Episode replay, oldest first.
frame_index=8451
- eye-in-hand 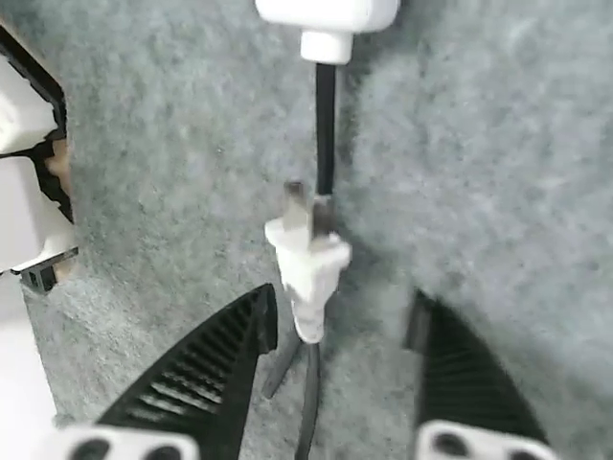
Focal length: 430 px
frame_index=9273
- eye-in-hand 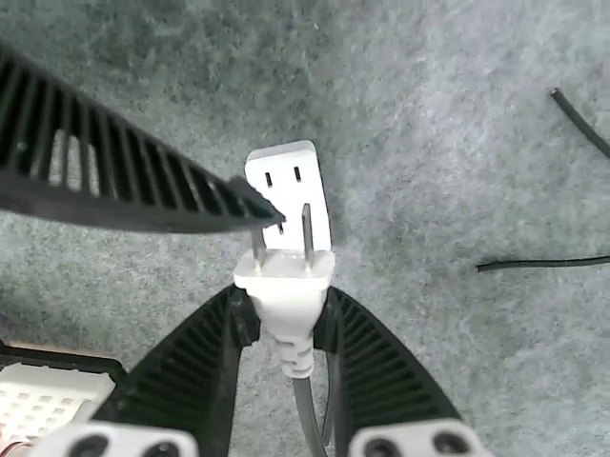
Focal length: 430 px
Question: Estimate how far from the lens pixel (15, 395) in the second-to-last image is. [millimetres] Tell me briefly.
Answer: Its depth is about 274 mm.

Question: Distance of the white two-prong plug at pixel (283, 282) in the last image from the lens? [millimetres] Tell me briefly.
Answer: That's 118 mm.

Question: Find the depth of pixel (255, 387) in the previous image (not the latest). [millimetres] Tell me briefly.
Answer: The camera is 176 mm from pixel (255, 387) in the previous image (not the latest).

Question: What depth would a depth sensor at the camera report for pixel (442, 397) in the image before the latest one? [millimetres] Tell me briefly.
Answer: Pixel (442, 397) in the image before the latest one sits about 86 mm away.

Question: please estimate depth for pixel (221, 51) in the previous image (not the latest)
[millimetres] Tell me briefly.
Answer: It's roughly 125 mm from the lens.

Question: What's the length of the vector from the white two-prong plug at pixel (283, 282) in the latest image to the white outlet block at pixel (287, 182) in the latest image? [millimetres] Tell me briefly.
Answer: Estimated: 66 mm.

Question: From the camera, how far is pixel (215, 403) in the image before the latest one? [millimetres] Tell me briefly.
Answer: Looks like 87 mm.

